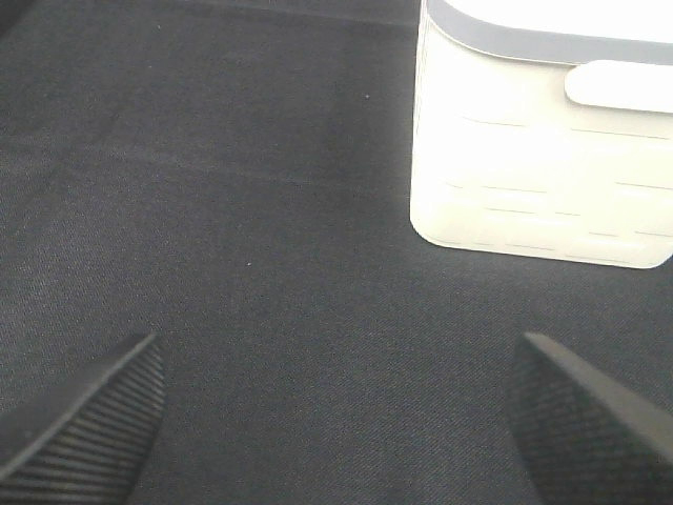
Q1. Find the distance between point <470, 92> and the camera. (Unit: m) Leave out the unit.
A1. 0.300

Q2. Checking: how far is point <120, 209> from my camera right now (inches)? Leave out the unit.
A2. 18.0

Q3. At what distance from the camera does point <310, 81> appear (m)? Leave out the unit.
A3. 0.576

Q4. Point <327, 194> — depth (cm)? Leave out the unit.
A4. 47.3

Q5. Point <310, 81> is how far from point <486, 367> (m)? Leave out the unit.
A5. 0.357

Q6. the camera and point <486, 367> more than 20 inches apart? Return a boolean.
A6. false

